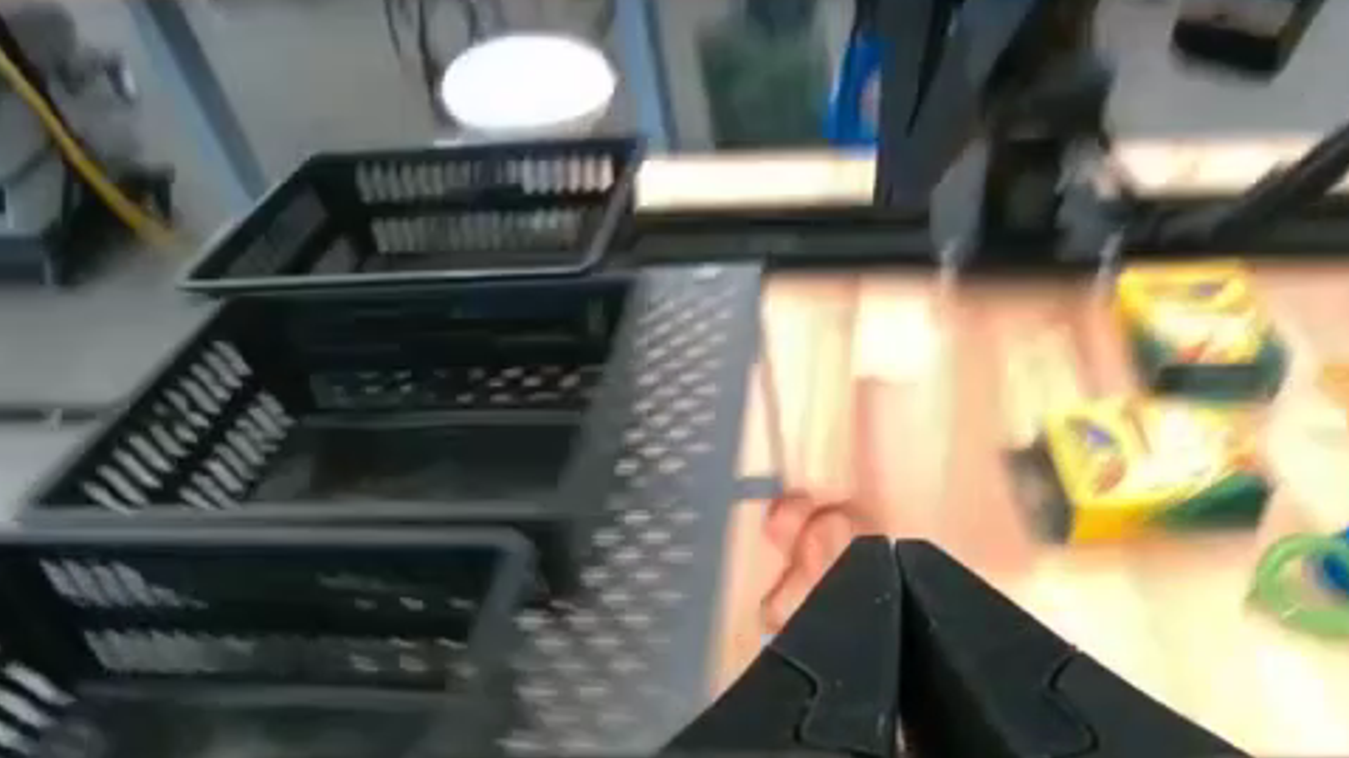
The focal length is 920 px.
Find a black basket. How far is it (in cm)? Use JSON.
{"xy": [415, 218], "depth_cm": 41.1}
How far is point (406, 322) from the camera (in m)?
0.323
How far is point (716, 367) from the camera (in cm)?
35.6
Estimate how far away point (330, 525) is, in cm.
22.9
